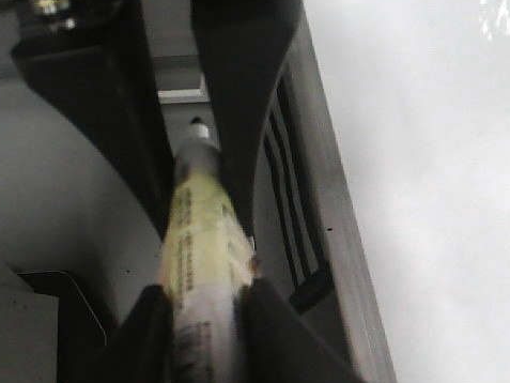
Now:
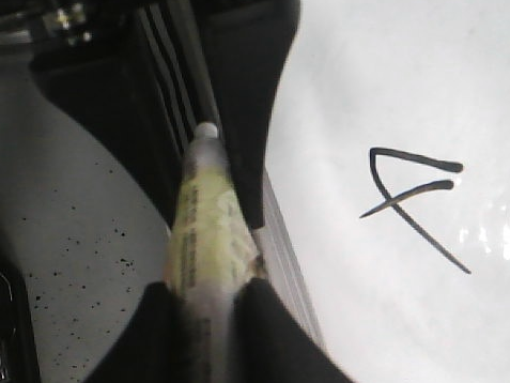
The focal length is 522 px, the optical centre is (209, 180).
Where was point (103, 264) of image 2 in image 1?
hidden
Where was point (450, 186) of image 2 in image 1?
out of view
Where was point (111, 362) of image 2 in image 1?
on the gripper
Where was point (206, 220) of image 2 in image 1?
moved
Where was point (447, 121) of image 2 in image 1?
out of view
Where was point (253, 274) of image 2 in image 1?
on the gripper
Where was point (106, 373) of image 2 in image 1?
on the gripper
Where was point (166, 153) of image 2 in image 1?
moved
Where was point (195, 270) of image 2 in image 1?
moved
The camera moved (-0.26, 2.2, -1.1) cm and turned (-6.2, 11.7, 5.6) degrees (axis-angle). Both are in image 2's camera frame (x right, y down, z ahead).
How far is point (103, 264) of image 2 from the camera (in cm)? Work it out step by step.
Same point in image 1: hidden, so can't triangulate
Estimated depth: about 108.3 cm
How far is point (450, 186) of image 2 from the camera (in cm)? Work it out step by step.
Same point in image 1: out of view, so can't triangulate
Estimated depth: about 24.1 cm
